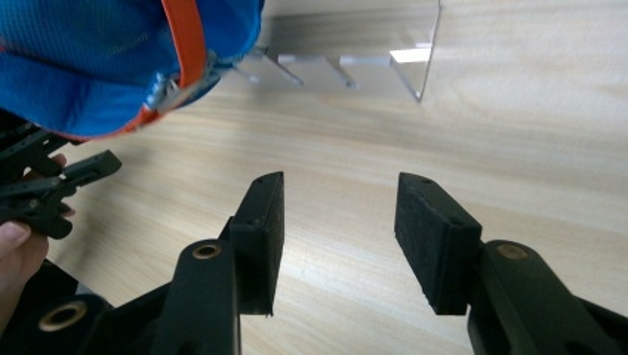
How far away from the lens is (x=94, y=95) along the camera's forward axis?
0.173 meters

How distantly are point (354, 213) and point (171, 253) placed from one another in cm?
19.6

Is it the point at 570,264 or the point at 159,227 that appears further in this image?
the point at 159,227

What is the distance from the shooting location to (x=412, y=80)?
208mm

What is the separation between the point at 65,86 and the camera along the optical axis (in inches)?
6.52

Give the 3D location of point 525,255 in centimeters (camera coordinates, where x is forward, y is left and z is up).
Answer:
(6.7, -4.4, -1.6)

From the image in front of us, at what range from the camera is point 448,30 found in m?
0.199

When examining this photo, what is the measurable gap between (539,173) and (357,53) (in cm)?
13.7

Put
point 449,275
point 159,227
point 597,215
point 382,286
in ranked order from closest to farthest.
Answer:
1. point 449,275
2. point 597,215
3. point 382,286
4. point 159,227

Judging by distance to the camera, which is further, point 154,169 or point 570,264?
point 154,169

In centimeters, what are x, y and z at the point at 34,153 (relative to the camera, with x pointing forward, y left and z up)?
(29.4, 25.7, 2.2)

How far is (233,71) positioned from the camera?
0.973ft

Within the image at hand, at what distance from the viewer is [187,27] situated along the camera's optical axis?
0.464 feet

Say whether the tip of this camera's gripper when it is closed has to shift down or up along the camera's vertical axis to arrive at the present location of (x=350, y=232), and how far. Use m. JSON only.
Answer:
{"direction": "down", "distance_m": 0.032}

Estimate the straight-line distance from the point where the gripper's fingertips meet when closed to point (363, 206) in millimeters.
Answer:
112

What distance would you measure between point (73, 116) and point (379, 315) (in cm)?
21.7

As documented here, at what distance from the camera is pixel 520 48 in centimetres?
17.9

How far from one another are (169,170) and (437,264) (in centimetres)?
31.2

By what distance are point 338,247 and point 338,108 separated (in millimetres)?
100

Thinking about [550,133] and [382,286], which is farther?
[382,286]

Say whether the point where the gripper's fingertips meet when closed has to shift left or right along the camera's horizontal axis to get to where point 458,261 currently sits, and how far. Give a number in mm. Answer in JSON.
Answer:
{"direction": "right", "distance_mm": 24}

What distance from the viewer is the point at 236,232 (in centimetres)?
7.0

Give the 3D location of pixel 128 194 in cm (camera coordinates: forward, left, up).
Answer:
(35.7, 20.6, -1.9)

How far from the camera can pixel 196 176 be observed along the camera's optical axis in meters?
0.311

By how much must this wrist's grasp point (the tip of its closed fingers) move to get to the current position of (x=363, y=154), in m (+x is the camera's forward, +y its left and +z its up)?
(0.111, -0.026, 0.022)

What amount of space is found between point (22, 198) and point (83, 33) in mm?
197

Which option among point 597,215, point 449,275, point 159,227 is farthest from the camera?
point 159,227
